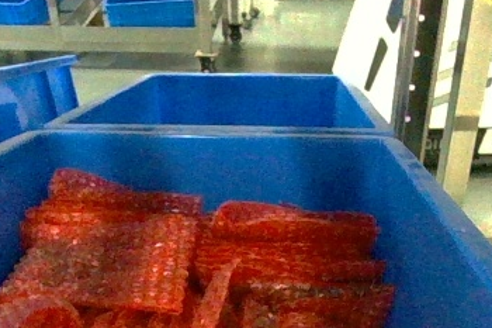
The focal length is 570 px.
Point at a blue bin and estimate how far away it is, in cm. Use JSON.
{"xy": [196, 103], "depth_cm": 100.2}
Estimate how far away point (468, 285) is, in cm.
27.6
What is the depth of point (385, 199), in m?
0.478
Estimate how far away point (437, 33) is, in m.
0.764
